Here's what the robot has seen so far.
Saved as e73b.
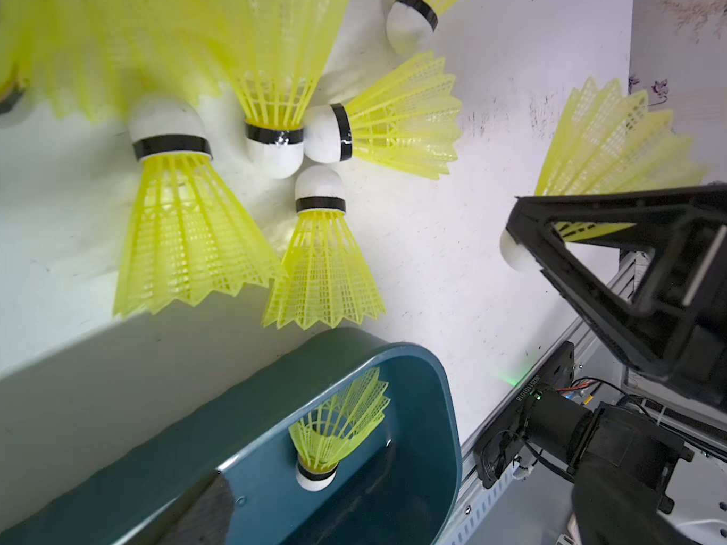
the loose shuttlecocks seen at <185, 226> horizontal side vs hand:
left
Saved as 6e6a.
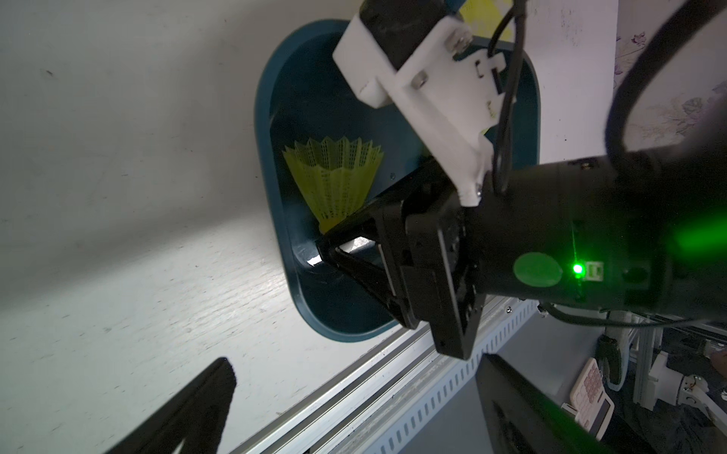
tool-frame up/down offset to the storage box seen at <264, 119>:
77 millimeters up
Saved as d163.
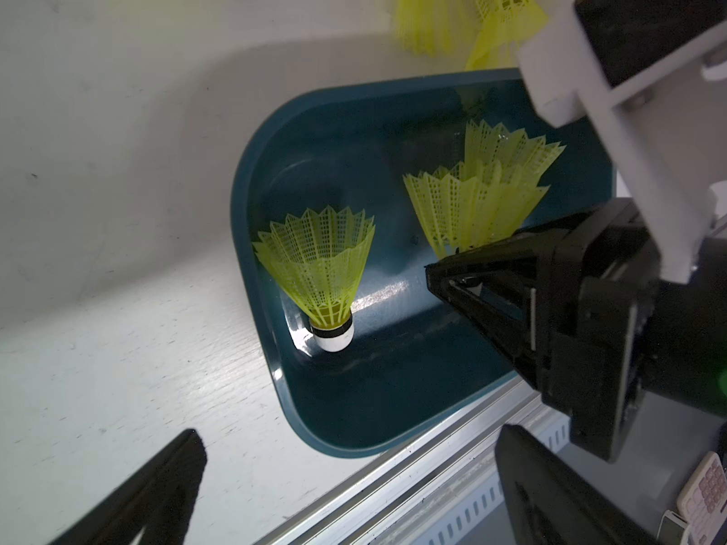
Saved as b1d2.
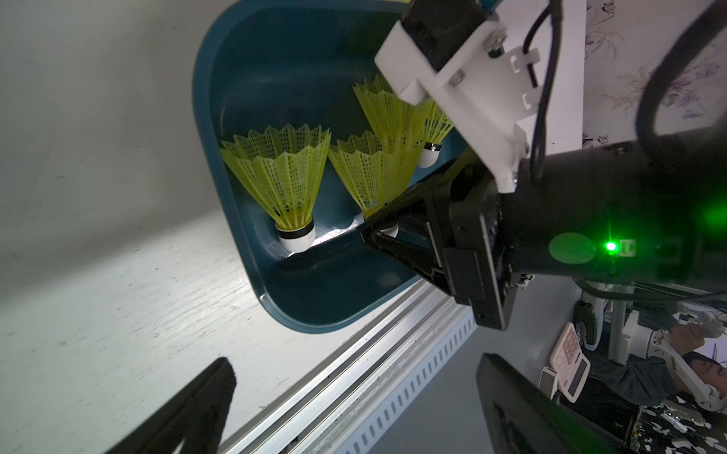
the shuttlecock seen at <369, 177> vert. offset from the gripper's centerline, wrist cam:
38 millimeters up
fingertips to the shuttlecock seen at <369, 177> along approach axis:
102 millimeters
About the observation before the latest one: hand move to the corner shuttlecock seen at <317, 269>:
18 millimeters left / 22 millimeters up / 68 millimeters forward
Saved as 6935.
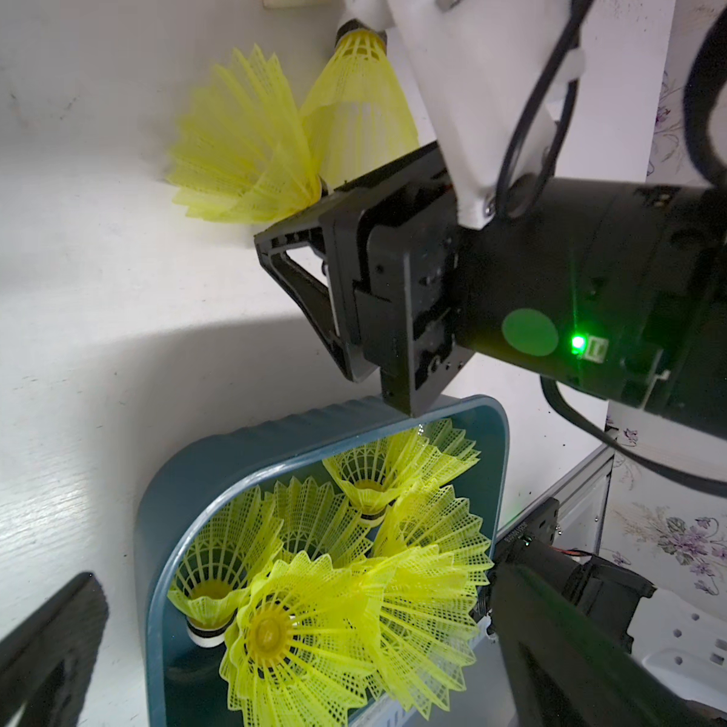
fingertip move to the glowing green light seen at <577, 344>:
71 millimeters right / 43 millimeters up / 34 millimeters forward
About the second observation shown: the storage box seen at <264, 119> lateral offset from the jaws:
41 millimeters left
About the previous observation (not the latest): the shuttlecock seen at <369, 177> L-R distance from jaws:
7 millimeters right
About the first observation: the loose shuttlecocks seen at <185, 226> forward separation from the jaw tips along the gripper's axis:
63 millimeters
